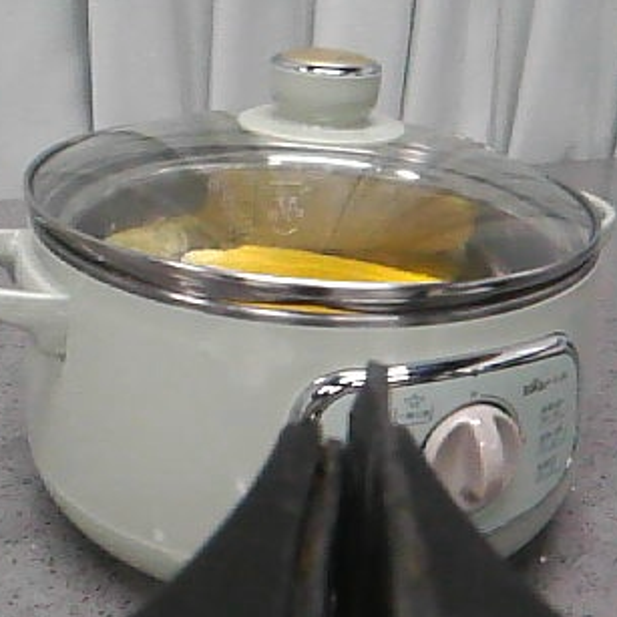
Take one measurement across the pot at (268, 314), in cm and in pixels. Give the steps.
Real size ≈ 20.9 cm
Opposite edges: (24, 327), (590, 287)
Size in the image = √((590 − 24)² + (327 − 287)²) = 567 px
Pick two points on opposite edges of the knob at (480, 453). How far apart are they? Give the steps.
Real size ≈ 3.2 cm
Opposite edges: (452, 412), (503, 487)
Size in the image = √((503 − 452)² + (487 − 412)²) = 91 px
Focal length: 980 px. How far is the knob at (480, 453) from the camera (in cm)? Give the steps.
Depth = focal length × real size ÷ size in the image = 980 × 3.2 ÷ 91 = 34.5 cm
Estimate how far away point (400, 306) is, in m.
0.321
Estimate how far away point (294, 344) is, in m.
0.319
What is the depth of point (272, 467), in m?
0.111
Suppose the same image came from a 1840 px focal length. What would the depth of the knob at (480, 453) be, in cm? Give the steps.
Depth = focal length × real size ÷ size in the image = 1840 × 3.2 ÷ 91 = 64.7 cm
